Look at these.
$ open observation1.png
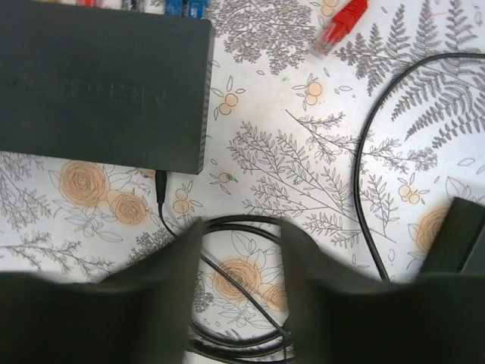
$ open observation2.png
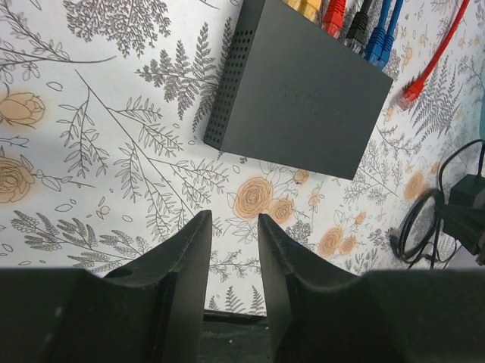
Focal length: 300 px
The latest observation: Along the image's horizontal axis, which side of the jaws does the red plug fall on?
Right.
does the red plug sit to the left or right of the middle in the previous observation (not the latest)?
Right.
